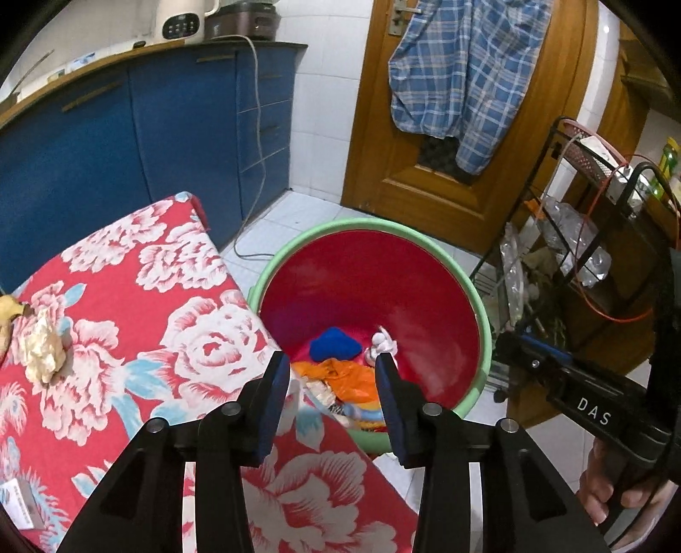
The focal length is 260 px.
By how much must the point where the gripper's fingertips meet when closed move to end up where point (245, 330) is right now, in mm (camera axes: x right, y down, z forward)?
(-68, -5, 60)

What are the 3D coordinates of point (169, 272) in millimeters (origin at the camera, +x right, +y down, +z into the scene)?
(-159, -17, 216)

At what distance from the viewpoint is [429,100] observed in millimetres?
746

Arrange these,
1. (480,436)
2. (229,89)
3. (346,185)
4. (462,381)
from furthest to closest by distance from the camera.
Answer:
(346,185) → (229,89) → (462,381) → (480,436)

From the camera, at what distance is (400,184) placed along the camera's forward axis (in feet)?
3.525

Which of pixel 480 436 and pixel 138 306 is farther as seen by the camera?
pixel 138 306

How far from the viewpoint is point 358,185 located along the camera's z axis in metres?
1.155

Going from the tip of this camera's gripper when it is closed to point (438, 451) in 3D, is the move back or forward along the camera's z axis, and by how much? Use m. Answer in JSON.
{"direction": "back", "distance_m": 0.073}

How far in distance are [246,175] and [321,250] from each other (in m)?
0.806

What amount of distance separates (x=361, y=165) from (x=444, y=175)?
14.44 inches

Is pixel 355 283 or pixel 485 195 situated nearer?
pixel 355 283

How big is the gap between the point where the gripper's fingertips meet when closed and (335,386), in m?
0.290

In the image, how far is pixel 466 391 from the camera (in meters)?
0.207

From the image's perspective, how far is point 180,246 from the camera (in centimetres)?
24.1

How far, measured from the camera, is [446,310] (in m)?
0.310

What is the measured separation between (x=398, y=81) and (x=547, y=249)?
78.1cm

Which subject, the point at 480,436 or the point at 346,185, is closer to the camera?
the point at 480,436

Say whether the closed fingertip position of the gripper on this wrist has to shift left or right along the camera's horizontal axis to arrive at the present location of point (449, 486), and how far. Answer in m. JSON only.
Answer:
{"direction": "right", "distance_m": 0.028}

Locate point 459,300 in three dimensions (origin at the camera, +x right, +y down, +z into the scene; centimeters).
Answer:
(14.7, 1.1, 28.5)

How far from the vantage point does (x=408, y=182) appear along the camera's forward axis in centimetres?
105.5

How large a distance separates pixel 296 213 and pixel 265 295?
1027 millimetres

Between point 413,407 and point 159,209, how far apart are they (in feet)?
1.175

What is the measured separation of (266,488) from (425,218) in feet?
3.989

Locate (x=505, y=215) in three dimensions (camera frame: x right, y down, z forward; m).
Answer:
(0.757, -0.336, 0.956)

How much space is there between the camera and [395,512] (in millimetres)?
118

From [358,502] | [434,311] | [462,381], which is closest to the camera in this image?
[358,502]

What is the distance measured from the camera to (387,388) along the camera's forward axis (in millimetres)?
96
